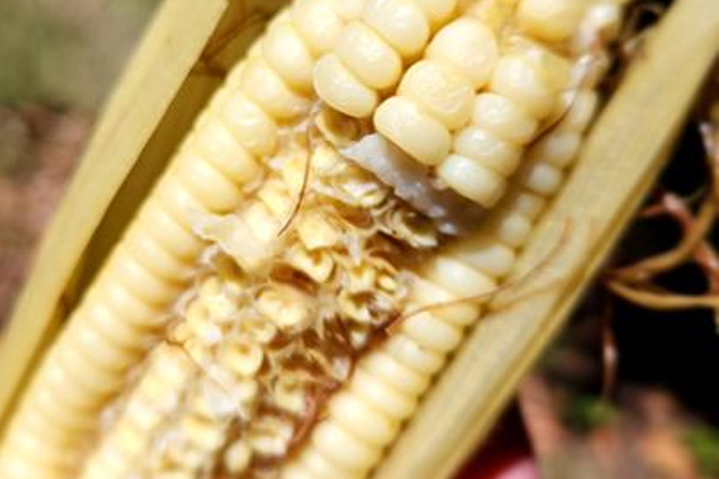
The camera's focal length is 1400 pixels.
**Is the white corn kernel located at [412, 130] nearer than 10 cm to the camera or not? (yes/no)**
No

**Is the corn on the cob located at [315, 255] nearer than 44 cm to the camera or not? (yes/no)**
Yes

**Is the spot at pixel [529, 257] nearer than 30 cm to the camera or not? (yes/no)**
Yes

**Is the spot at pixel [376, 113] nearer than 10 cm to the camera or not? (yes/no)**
No

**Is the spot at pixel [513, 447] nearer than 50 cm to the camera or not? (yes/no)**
Yes

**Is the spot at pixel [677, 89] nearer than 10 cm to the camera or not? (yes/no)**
No

